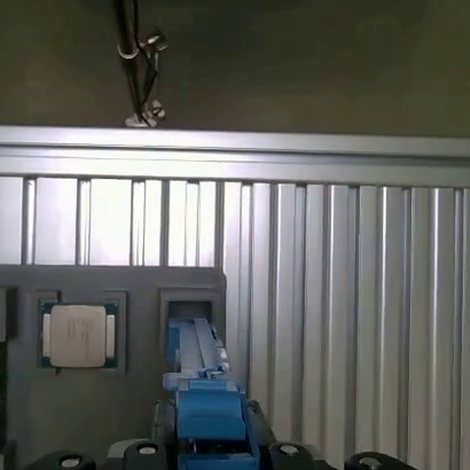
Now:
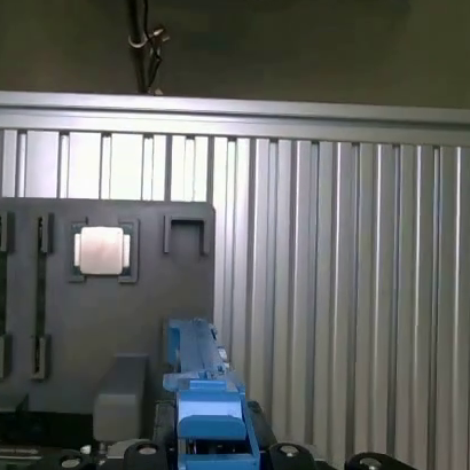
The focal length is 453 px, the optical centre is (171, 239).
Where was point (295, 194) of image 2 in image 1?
[328, 253]
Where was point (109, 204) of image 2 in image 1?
[88, 272]
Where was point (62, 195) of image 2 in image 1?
[28, 258]
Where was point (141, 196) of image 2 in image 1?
[130, 257]
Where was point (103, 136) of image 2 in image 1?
[81, 182]
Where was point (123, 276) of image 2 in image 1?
[106, 369]
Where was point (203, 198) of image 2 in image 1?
[210, 262]
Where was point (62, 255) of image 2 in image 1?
[28, 339]
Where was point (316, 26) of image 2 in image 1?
[328, 26]
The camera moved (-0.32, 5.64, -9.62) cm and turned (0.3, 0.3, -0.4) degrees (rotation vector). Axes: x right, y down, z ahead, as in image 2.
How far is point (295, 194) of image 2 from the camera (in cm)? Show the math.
Match in image 1: (328, 253)
Lens distortion: small
Without the rotation = (328, 253) rotated by (-0.3, -0.3, 0.4) degrees = (325, 256)
Shift in y = 256 - 194 = 62 px
Pixels from centre = 256 - 239 = 17 px
Depth = (focal length * move down - pixels from centre * move ahead) / shift = (453 * 5.64 - 17 * (-9.62)) / 62 = (2554.92 - (-163.54)) / 62 = 2718.46 / 62 = 43.8 cm
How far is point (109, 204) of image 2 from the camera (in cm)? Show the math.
Match in image 1: (88, 272)
Lens distortion: small
Without the rotation = (88, 272) rotated by (-0.3, -0.3, 0.4) degrees = (85, 274)
Shift in y = 274 - 204 = 70 px
Pixels from centre = 274 - 239 = 35 px
Depth = (focal length * move down - pixels from centre * move ahead) / shift = (453 * 5.64 - 35 * (-9.62)) / 70 = (2554.92 - (-336.7)) / 70 = 2891.62 / 70 = 41.3 cm
